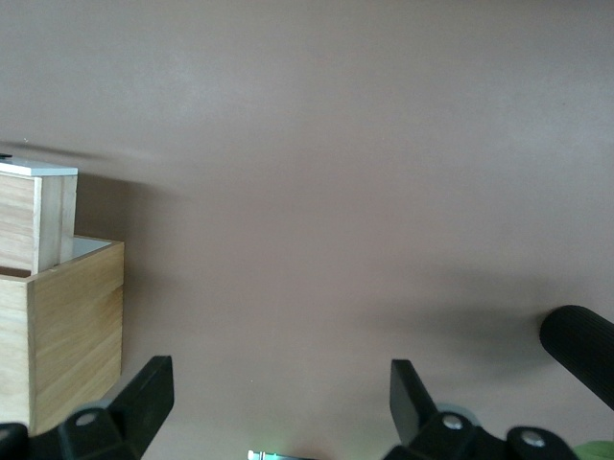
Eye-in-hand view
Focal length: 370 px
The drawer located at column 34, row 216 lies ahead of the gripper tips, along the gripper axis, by 27.0 centimetres.
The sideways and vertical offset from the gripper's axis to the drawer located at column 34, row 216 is 30.4 centimetres to the left and 4.7 centimetres up.
